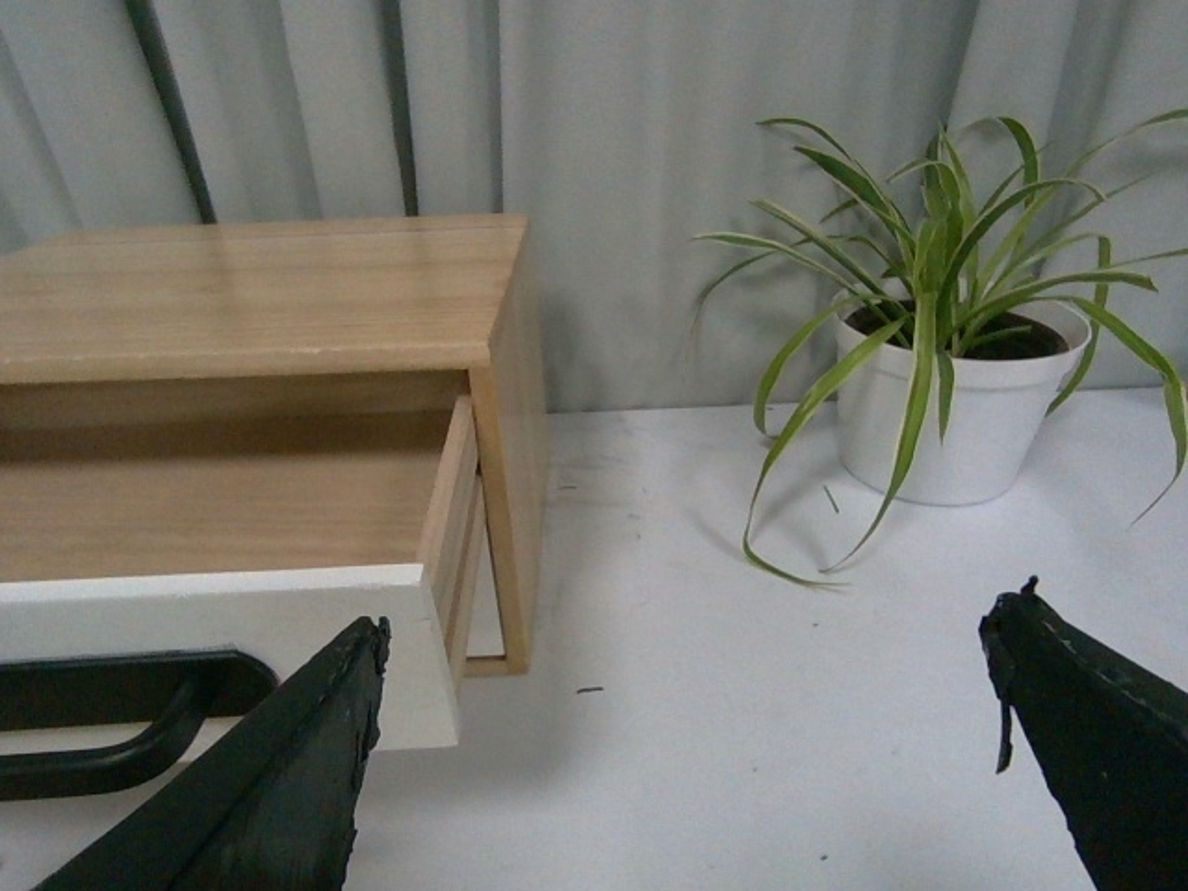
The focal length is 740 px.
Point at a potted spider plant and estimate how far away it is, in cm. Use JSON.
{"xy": [1021, 325], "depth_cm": 57.3}
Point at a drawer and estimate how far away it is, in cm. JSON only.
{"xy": [245, 533], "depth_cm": 36.8}
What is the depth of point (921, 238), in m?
0.50
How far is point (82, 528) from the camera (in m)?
0.37
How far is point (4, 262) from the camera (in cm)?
48.3
